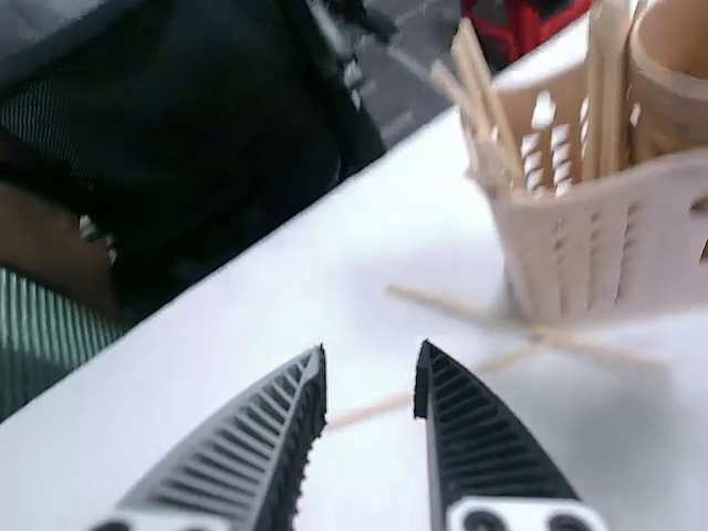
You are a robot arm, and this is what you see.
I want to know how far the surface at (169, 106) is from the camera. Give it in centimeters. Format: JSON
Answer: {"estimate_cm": 61.6}
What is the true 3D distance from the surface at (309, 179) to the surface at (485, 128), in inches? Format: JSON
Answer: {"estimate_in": 24.5}
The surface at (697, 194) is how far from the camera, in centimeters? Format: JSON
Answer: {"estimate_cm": 20.7}
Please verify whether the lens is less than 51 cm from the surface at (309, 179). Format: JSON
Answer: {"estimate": false}
